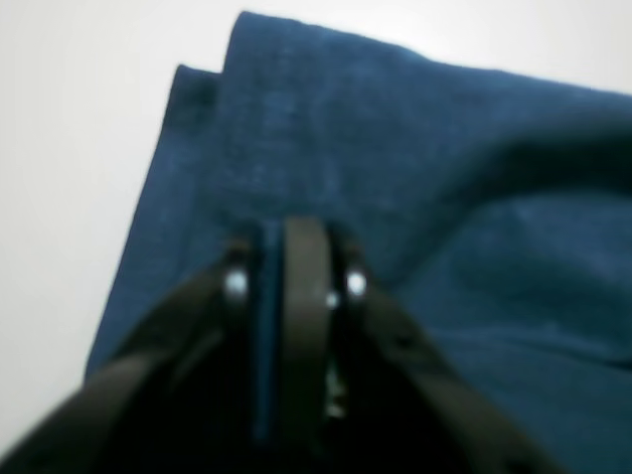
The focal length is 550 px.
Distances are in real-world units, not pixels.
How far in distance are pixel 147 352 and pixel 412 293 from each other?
0.272ft

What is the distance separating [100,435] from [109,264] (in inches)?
3.92

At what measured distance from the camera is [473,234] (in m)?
0.15

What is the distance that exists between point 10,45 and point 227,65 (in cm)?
7.7

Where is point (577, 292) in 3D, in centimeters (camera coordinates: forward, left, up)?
(14.3, -6.6, -1.4)

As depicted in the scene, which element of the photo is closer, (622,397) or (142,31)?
(622,397)

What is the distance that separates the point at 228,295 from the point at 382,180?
0.07m

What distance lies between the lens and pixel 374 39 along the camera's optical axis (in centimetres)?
17.6

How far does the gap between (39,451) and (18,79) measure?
0.511 feet

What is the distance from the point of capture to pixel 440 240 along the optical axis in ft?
0.49

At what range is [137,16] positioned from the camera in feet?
0.61

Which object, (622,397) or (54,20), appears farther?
(54,20)

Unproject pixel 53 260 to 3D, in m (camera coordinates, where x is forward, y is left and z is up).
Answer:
(0.155, 0.077, -0.007)

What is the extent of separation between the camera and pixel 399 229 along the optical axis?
14.9cm

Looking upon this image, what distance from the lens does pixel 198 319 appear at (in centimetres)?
9.1

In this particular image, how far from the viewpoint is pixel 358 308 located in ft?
0.32

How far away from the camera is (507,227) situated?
5.91 inches

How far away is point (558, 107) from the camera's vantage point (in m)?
0.15

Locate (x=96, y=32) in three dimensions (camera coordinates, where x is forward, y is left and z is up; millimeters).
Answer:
(185, 74, 68)
